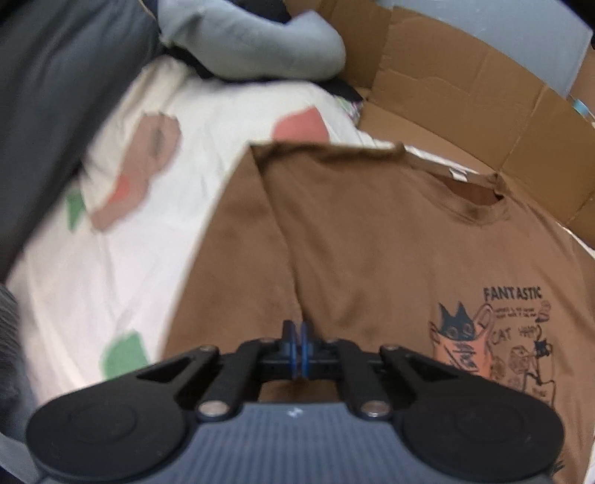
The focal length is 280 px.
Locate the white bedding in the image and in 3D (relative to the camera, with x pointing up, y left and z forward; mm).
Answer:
(93, 268), at (-9, 180, 196)

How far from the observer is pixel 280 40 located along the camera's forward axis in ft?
0.778

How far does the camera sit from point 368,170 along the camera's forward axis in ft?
0.914

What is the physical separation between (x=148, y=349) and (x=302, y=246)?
0.468 feet

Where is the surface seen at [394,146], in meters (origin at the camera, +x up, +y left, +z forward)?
(0.138, -0.120, 0.300)

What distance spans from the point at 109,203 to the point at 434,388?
0.988ft

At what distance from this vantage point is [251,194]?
226 mm

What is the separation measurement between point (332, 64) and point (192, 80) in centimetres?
18.6

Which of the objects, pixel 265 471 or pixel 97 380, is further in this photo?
pixel 97 380

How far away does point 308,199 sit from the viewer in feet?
0.781

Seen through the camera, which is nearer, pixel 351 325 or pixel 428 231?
pixel 351 325

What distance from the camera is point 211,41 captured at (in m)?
0.219

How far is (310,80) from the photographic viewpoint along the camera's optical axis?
0.300m

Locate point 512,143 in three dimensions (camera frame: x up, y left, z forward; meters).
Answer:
(0.211, -0.397, 0.350)

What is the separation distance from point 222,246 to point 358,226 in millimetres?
119

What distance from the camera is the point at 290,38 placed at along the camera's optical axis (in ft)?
0.798

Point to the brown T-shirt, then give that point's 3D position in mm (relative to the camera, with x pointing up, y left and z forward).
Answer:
(391, 242), at (15, -86, 237)

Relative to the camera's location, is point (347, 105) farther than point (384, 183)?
Yes

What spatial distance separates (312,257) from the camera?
8.49 inches
